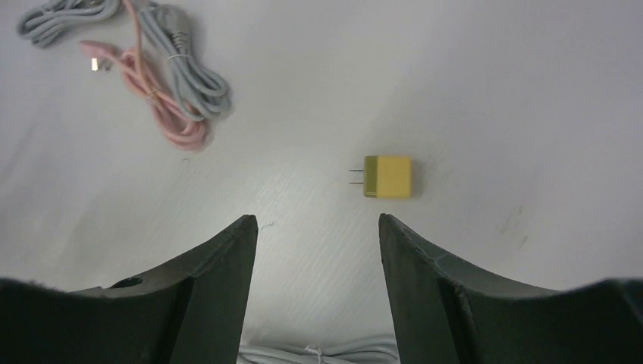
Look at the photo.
[INFO] distance from camera to the surface at (580, 24): 30.9 centimeters
[INFO] the surface at (70, 146)/the surface at (292, 309) closer to camera: The surface at (292, 309)
[INFO] distant one of the surface at (274, 121), the surface at (390, 314): The surface at (274, 121)
[INFO] the surface at (274, 206) depth: 36.8 centimeters
[INFO] estimated depth of the surface at (335, 191): 35.2 centimeters
[INFO] Euclidean distance the surface at (70, 146) to the surface at (335, 191): 38.2 centimeters
